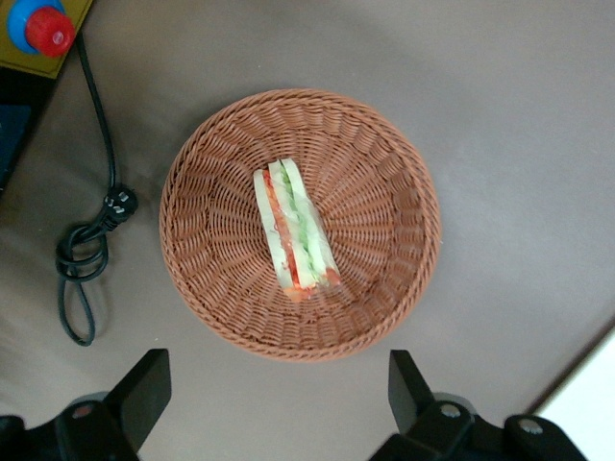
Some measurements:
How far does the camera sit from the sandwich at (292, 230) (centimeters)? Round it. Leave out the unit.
35

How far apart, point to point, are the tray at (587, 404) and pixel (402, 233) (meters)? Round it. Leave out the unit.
0.34

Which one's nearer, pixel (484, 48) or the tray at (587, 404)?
pixel (484, 48)

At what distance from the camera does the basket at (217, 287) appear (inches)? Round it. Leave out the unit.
17

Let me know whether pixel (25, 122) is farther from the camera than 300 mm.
Yes

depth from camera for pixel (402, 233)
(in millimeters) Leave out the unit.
416

